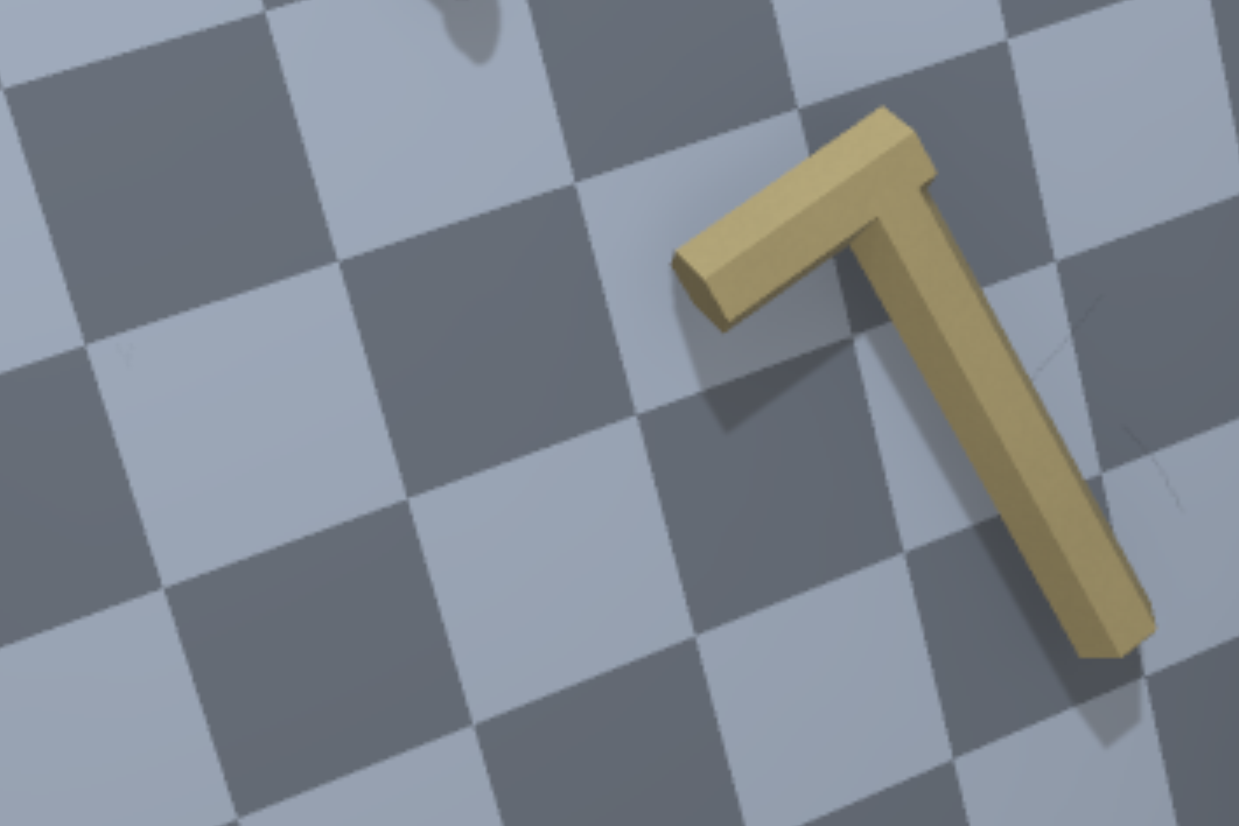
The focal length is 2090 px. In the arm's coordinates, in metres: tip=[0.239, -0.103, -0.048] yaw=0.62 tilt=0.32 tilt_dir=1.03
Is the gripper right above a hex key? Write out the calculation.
Hex key: at (943, 341)
Where the gripper would land: (433, 537)
Gap right in the image: about 0.044 m
Gap up in the image: about 0.017 m
Image right, in the arm's axes = (cos(yaw), sin(yaw)) = (cos(0.62), sin(0.62)) = (0.814, 0.581)
Image up, in the arm's axes = (-sin(yaw), cos(yaw)) = (-0.581, 0.814)
Move = gap right * image right + gap up * image up = 0.044 * (0.814, 0.581) + 0.017 * (-0.581, 0.814) = (0.026, 0.039) m
New position = tip + move = (0.239, -0.103) + (0.026, 0.039) = (0.265, -0.064) m
Distance to move = sqrt(0.026^2 + 0.039^2) = 0.047 m
Lined up (within 0.02 m)? 0.047 >= 0.02, so no
